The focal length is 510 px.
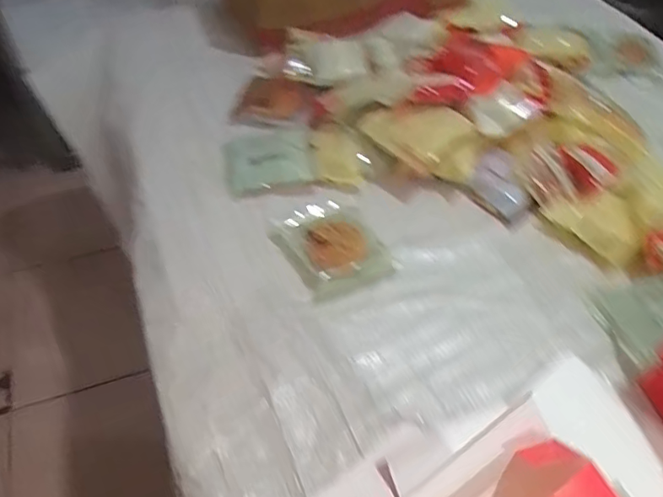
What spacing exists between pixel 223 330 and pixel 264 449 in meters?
0.138

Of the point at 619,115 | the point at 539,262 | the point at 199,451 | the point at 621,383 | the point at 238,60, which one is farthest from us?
the point at 238,60

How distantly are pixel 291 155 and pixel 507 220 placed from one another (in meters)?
0.296

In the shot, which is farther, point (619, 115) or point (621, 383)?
point (619, 115)

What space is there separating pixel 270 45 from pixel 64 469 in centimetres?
100.8

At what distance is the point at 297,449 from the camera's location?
0.470m

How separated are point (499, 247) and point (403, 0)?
1.580 feet

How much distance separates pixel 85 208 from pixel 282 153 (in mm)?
1173

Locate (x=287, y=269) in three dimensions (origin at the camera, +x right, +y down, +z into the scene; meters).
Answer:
(-0.052, 0.025, 0.597)

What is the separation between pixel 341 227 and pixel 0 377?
99.6cm

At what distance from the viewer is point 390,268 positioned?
597 millimetres

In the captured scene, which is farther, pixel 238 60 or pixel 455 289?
pixel 238 60

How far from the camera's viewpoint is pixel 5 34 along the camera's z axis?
3.643 feet

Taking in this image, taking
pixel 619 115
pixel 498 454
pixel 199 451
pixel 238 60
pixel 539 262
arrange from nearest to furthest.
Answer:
pixel 498 454 → pixel 199 451 → pixel 539 262 → pixel 619 115 → pixel 238 60

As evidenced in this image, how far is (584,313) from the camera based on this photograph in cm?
56.0

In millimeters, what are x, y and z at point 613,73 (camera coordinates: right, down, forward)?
(451, -280, 815)

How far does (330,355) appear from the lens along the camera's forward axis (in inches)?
21.06

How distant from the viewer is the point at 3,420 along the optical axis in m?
1.139

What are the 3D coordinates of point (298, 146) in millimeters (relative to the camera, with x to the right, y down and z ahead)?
(-46, -141, 702)

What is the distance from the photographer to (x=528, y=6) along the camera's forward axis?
3.226ft

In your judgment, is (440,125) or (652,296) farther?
(440,125)

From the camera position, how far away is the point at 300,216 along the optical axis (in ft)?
2.079

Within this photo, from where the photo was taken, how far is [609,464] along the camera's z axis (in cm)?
47.1
